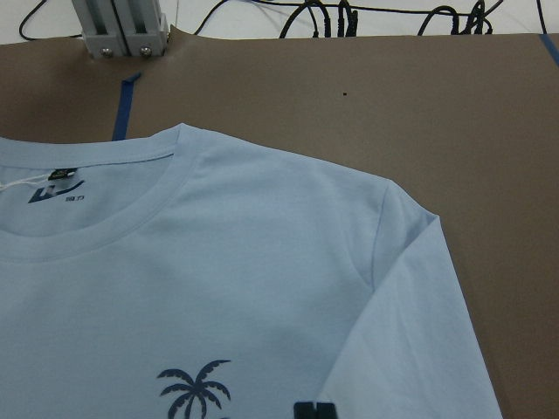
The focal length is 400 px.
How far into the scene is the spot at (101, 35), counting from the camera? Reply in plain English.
Looking through the camera, the spot at (101, 35) is about 338 mm away.
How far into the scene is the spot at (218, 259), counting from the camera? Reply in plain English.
Looking through the camera, the spot at (218, 259) is about 263 mm away.
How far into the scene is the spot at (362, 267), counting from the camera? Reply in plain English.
Looking through the camera, the spot at (362, 267) is about 264 mm away.
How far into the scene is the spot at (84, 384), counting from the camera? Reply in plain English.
Looking through the camera, the spot at (84, 384) is about 220 mm away.
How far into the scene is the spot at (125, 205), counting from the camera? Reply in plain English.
Looking through the camera, the spot at (125, 205) is about 282 mm away.
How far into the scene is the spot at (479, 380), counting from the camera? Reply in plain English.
Looking through the camera, the spot at (479, 380) is about 225 mm away.
